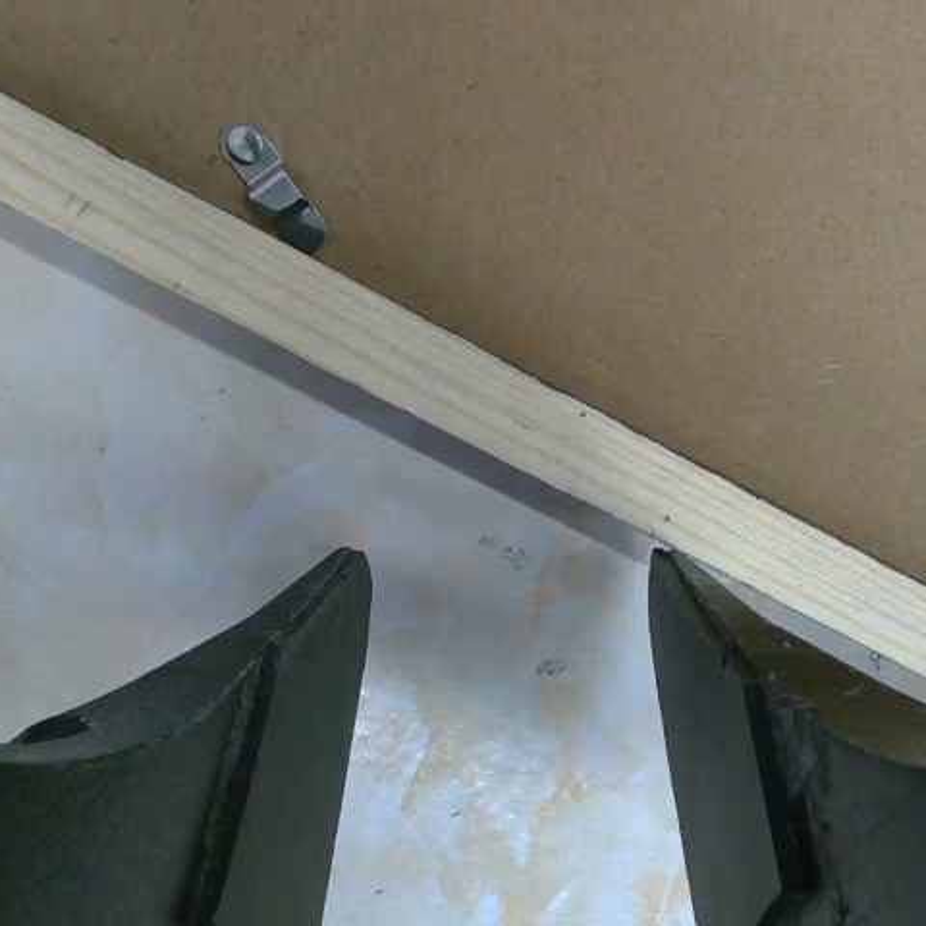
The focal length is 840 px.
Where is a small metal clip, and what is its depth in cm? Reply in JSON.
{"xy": [298, 222], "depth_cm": 14.3}
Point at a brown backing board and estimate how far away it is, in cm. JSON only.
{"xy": [888, 242], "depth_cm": 15.0}
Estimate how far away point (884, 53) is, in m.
0.14
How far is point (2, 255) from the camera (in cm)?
14.6
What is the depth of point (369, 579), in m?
0.15
